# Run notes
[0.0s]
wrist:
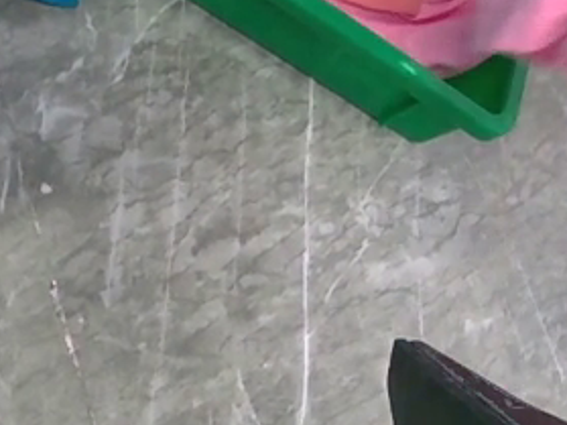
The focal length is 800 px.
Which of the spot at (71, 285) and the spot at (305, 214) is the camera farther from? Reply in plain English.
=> Ranking the spot at (71, 285) and the spot at (305, 214) by depth, the farther comes out as the spot at (305, 214).
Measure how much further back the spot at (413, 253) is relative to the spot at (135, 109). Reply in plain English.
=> Along the depth axis, the spot at (413, 253) lies beyond the spot at (135, 109) by 0.069 metres.
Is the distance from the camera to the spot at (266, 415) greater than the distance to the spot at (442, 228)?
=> No.
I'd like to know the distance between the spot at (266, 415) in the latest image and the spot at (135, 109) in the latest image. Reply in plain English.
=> The 3D distance between the spot at (266, 415) in the latest image and the spot at (135, 109) in the latest image comes to 0.163 metres.
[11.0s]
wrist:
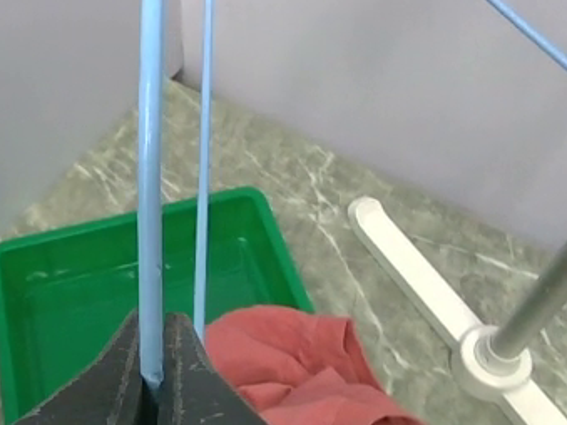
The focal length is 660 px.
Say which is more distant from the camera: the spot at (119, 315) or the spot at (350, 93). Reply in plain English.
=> When the spot at (119, 315) and the spot at (350, 93) are compared by camera distance, the farther is the spot at (350, 93).
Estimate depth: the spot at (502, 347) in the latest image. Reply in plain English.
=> The z-distance from the camera to the spot at (502, 347) in the latest image is 0.521 metres.
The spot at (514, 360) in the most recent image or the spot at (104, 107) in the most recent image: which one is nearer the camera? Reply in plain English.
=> Between the spot at (514, 360) in the most recent image and the spot at (104, 107) in the most recent image, the lens is nearest to the spot at (514, 360) in the most recent image.
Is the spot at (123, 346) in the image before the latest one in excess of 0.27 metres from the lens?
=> Yes.
